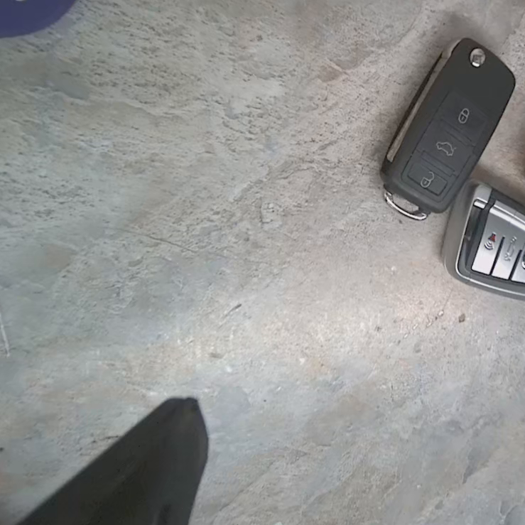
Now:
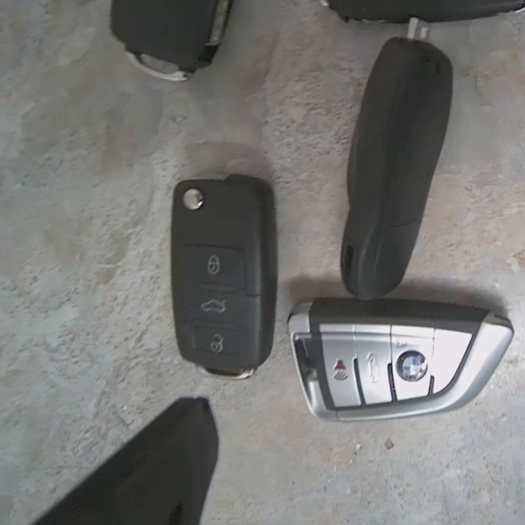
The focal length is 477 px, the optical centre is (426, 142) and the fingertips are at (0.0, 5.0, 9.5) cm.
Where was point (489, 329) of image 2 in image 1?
out of view
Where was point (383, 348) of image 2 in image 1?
[523, 237]
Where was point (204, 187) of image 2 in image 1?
[488, 54]
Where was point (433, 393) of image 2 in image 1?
out of view
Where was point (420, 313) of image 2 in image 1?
out of view
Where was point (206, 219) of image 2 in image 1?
[476, 77]
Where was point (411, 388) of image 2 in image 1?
[522, 274]
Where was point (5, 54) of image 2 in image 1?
out of view
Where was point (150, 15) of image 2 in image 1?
out of view
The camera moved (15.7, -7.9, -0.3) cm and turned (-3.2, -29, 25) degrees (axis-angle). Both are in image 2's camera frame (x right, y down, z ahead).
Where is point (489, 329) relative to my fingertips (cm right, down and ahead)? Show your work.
Same point in image 1: out of view, so can't triangulate
Depth ≈ 16.1 cm
Right of the camera ≈ 2.1 cm
Down from the camera ≈ 5.9 cm
Offset = (right, down, depth) - fingertips = (2.1, 5.9, 16.1) - (0.0, 5.0, 9.5) = (2.1, 0.9, 6.6) cm
Between the fingers? no
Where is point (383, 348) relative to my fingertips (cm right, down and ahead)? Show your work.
Same point in image 1: (523, 237)
Lens distortion: small
With the camera's turn undone = (523, 237) rotated by (3.2, 29, -25) degrees = (862, 107)
Disparity in x = 862 - 383 = 479 px
Pixels from centre = 862 - 426 = 436 px
Depth = (focal length * move right - pixels from centre * move ahead) / disparity = (477 * 15.7 - 436 * (-0.3)) / 479 = (7488.9 - (-130.8)) / 479 = 7619.7 / 479 = 15.9 cm
Right of the camera ≈ -1.4 cm
Down from the camera ≈ 6.4 cm
Offset = (right, down, depth) - fingertips = (-1.4, 6.4, 15.9) - (0.0, 5.0, 9.5) = (-1.4, 1.4, 6.4) cm
Between the fingers? no
